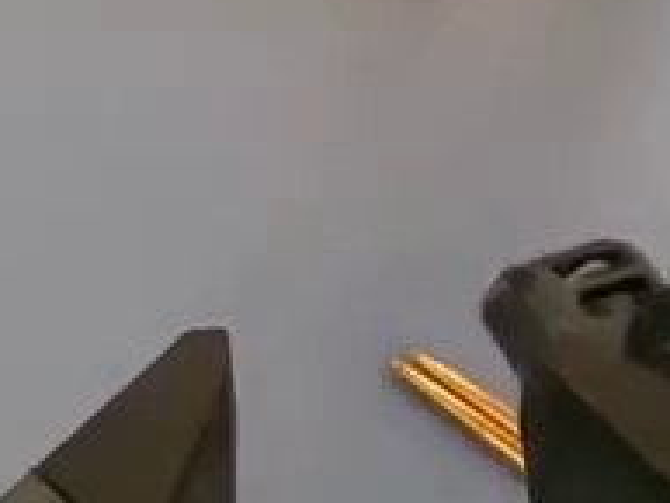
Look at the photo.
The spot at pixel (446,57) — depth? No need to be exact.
18 inches.
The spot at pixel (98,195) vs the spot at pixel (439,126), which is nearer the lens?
The spot at pixel (98,195).
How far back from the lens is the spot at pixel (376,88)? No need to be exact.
17 inches.
